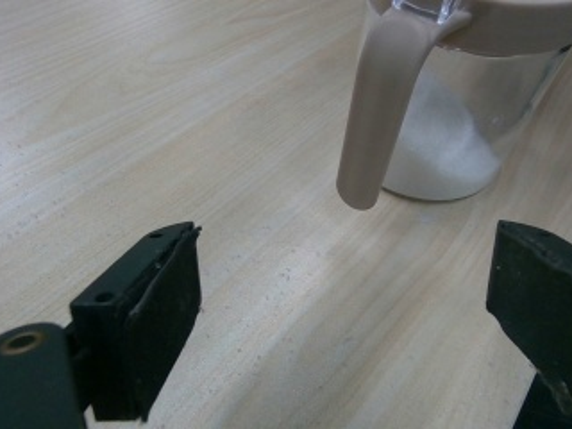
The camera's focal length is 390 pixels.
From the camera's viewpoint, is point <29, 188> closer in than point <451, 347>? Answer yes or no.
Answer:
No
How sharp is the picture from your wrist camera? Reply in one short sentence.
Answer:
It is a little soft and grainy, but the main objects are still clear.
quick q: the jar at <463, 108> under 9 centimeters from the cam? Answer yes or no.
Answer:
No
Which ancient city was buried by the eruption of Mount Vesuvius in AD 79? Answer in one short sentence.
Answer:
Pompeii was buried by that eruption, along with nearby towns such as Herculaneum.
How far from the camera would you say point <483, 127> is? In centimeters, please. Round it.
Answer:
15
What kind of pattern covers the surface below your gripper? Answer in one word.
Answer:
Woodgrain
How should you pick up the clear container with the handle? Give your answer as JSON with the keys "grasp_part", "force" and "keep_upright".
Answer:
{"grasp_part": "handle", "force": "gentle but firm", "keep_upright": true}
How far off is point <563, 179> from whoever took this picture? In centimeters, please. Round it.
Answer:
19
